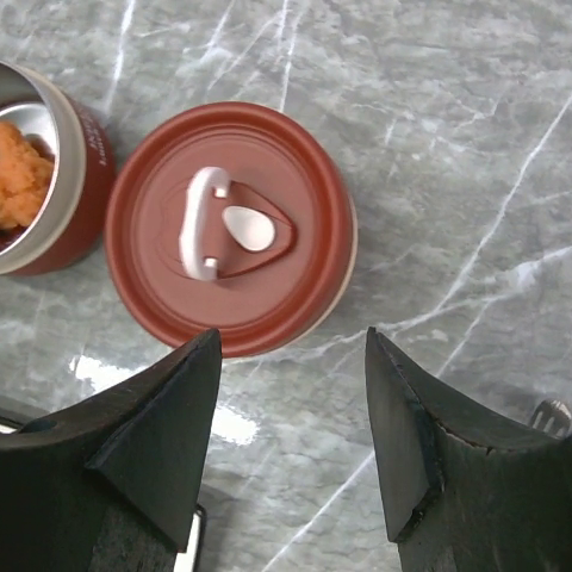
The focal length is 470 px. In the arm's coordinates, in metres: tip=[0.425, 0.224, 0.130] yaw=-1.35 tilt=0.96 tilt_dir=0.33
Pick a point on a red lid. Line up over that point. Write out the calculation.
Red lid: at (269, 291)
Spot straight below the gripper: (331, 331)
Error right in the picture ≈ -0.019 m
Error up in the picture ≈ 0.019 m
Picture right, in the arm's axes = (cos(yaw), sin(yaw)) = (cos(-1.35), sin(-1.35)) = (0.219, -0.976)
Picture up, in the arm's axes = (-sin(yaw), cos(yaw)) = (0.976, 0.219)
Move = error right · picture right + error up · picture up = -0.019 · (0.219, -0.976) + 0.019 · (0.976, 0.219) = (0.014, 0.023) m
Target = tip + move = (0.425, 0.224) + (0.014, 0.023) = (0.439, 0.247) m
Distance to move = √(0.014² + 0.023²) = 0.027 m
Lined up to begin with (within 0.02 m)? 0.027 ≥ 0.02, so no
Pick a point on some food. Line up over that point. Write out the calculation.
Food: at (18, 185)
Spot straight below the gripper: (331, 331)
Error right in the picture ≈ -0.159 m
Error up in the picture ≈ 0.077 m
Picture right, in the arm's axes = (cos(yaw), sin(yaw)) = (cos(-1.35), sin(-1.35)) = (0.219, -0.976)
Picture up, in the arm's axes = (-sin(yaw), cos(yaw)) = (0.976, 0.219)
Move = error right · picture right + error up · picture up = -0.159 · (0.219, -0.976) + 0.077 · (0.976, 0.219) = (0.040, 0.172) m
Target = tip + move = (0.425, 0.224) + (0.040, 0.172) = (0.465, 0.396) m
Distance to move = √(0.040² + 0.172²) = 0.177 m
Lined up to begin with (within 0.02 m)? 0.177 ≥ 0.02, so no
